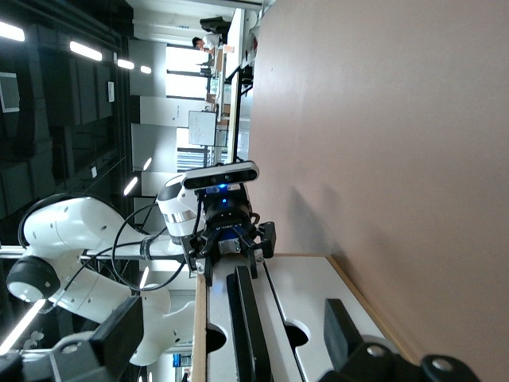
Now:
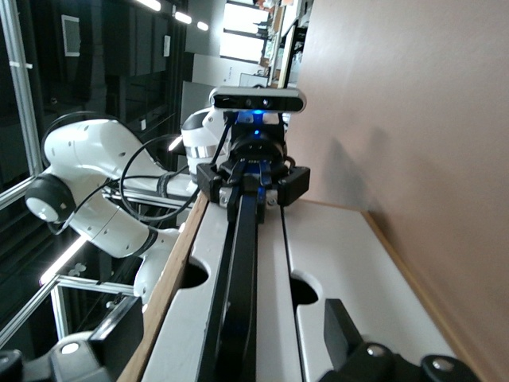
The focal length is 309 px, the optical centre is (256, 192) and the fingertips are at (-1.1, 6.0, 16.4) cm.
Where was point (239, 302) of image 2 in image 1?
[261, 354]
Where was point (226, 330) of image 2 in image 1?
[257, 376]
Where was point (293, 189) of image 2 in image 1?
[272, 243]
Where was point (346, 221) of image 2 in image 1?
[315, 267]
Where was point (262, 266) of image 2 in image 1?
[262, 320]
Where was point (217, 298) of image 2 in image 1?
[239, 353]
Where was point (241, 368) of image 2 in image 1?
out of view
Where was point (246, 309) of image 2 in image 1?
[267, 359]
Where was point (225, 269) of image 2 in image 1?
[240, 329]
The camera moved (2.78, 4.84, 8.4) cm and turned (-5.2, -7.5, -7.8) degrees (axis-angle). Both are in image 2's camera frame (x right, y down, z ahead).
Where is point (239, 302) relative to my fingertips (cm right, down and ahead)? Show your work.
Same point in image 1: (261, 354)
Lens distortion: small
With the camera's turn undone = (261, 354) rotated by (5.2, 7.5, 7.8) degrees = (281, 323)
Shift in x = 281 - 239 = 42 px
Pixels from centre = 281 - 256 = 25 px
Depth = (focal length × move right - pixels from centre × move ahead) / shift = (309 × 2.78 - 25 × 8.4) / 42 = (859.02 - 210) / 42 = 649.02 / 42 = 15.5 cm
Right of the camera = (x - centre x) × depth / focal length = (239 - 256) × 15.5 / 309 = -0.9 cm
Down from the camera = (y - centre y) × depth / focal length = (302 - 192) × 15.5 / 309 = 5.5 cm
From the fingertips = (right, down, depth) - fingertips = (-0.9, 5.5, 15.5) - (-1.1, 6.0, 16.4) = (0.2, -0.5, -0.9) cm
Between the fingers? yes
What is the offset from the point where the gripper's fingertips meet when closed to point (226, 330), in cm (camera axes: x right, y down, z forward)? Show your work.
Same point in image 1: (257, 376)
Lens distortion: small
With the camera's turn undone = (257, 376) rotated by (5.2, 7.5, 7.8) degrees = (274, 342)
Shift in x = 274 - 226 = 48 px
Pixels from centre = 274 - 256 = 18 px
Depth = (focal length × move right - pixels from centre × move ahead) / shift = (309 × 2.78 - 18 × 8.4) / 48 = (859.02 - 151.2) / 48 = 707.82 / 48 = 14.7 cm
Right of the camera = (x - centre x) × depth / focal length = (226 - 256) × 14.7 / 309 = -1.4 cm
Down from the camera = (y - centre y) × depth / focal length = (330 - 192) × 14.7 / 309 = 6.6 cm
From the fingertips = (right, down, depth) - fingertips = (-1.4, 6.6, 14.7) - (-1.1, 6.0, 16.4) = (-0.3, 0.6, -1.7) cm
Between the fingers? yes
